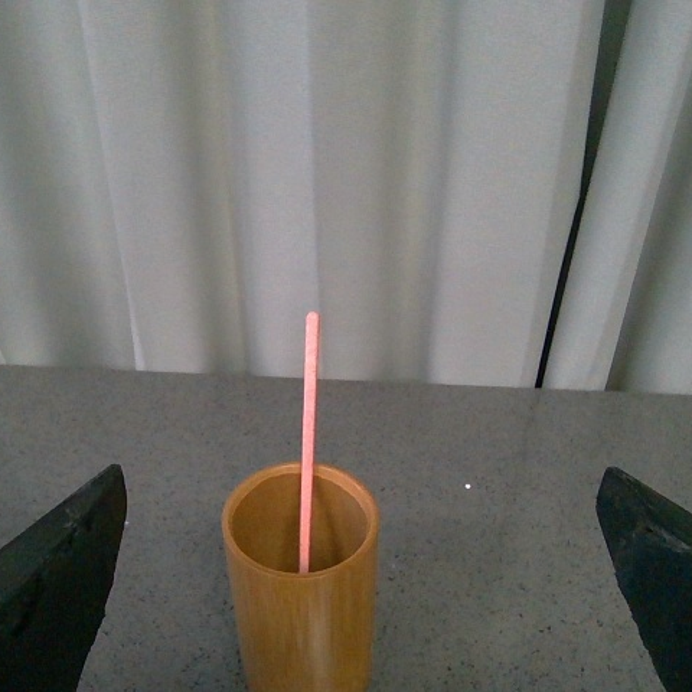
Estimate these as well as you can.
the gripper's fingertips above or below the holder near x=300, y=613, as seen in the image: above
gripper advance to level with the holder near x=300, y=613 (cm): 9.9
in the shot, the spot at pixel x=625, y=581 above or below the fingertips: below
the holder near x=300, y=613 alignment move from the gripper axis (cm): left: 1.0, down: 17.5
